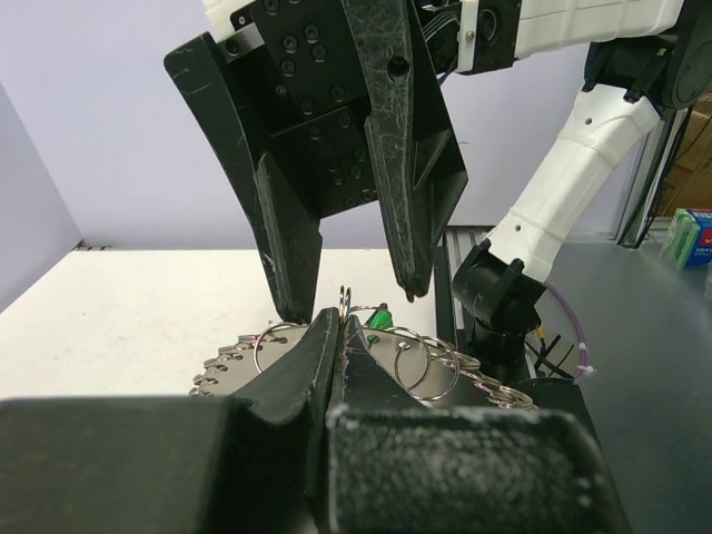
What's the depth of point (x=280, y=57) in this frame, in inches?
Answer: ~6.8 inches.
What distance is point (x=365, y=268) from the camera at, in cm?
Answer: ~72.2 centimetres.
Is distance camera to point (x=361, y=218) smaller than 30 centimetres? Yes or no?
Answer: No.
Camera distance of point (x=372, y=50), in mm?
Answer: ~149 millimetres.
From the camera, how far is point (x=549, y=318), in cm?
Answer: ~60.2 centimetres.
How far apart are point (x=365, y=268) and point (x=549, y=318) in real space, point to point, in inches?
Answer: ~11.3 inches.
